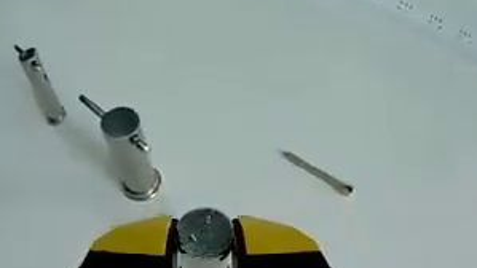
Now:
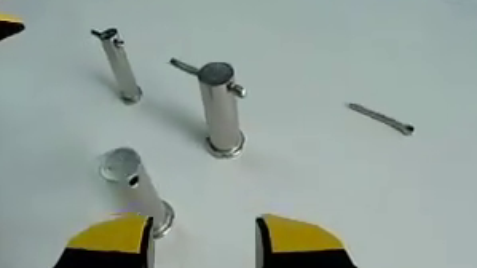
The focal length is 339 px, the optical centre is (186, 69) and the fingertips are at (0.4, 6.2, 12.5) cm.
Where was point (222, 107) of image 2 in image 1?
[127, 155]
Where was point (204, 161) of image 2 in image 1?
[117, 201]
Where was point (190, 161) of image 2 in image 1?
[102, 199]
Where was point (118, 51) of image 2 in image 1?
[36, 73]
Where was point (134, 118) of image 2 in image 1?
[55, 142]
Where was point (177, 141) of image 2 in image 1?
[93, 174]
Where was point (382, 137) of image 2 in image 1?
[315, 194]
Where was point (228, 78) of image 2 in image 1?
[132, 130]
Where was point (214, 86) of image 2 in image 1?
[115, 138]
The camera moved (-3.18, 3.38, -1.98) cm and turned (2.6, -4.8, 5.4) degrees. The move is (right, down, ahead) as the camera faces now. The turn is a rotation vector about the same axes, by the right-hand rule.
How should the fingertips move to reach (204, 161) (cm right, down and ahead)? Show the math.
Same point in image 1: (117, 201)
Lens distortion: too large to triangulate
Depth by eye ≈ 21.5 cm
Right of the camera ≈ 1.2 cm
Down from the camera ≈ 6.0 cm
Offset = (right, down, depth) - fingertips = (1.2, 6.0, 21.5) - (0.4, 6.2, 12.5) = (0.8, -0.2, 9.0) cm
Would the fingertips close on that exact spot? no
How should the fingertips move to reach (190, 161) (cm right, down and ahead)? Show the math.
Same point in image 1: (102, 199)
Lens distortion: too large to triangulate
Depth by eye ≈ 21.7 cm
Right of the camera = (x - centre x) × depth / focal length = (190 - 186) × 21.7 / 339 = 0.3 cm
Down from the camera = (y - centre y) × depth / focal length = (161 - 69) × 21.7 / 339 = 5.9 cm
Offset = (right, down, depth) - fingertips = (0.3, 5.9, 21.7) - (0.4, 6.2, 12.5) = (-0.1, -0.3, 9.2) cm
Would the fingertips close on that exact spot? no
